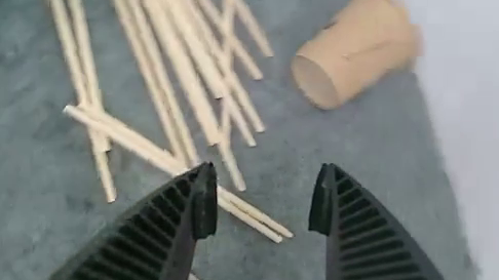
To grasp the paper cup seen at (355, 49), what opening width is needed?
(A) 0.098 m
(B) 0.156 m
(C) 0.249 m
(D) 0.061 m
D
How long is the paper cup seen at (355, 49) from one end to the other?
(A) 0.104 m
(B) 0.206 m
A
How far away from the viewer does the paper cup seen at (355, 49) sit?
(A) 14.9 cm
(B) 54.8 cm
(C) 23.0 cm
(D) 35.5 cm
D
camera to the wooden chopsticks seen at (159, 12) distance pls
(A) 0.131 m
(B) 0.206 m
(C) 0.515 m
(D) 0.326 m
D
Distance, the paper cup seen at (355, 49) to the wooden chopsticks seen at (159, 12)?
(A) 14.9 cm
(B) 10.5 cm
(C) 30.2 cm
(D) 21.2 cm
A
